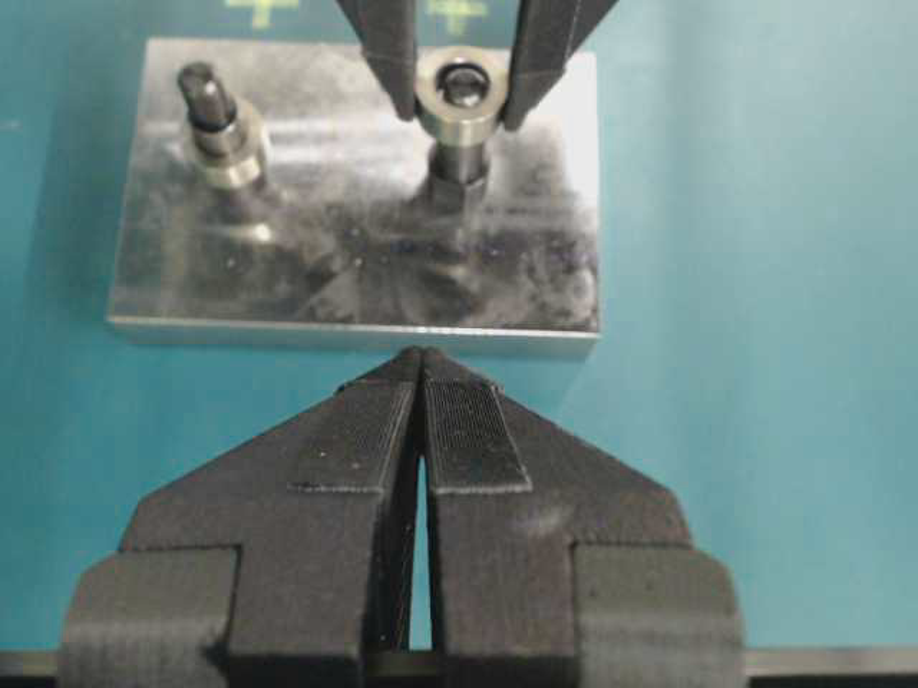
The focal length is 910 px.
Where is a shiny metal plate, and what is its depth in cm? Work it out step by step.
Pixel: (330, 257)
Endpoints: (126, 189), (596, 205)
Size in the image = √((596 - 126)² + (205 - 189)²) = 470 px
Real size ≈ 14.8 cm
Depth = focal length · real size / size in the image = 910 · 14.8 / 470 = 28.7 cm
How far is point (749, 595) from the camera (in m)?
0.272
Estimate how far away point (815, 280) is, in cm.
30.2
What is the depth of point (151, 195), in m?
0.285
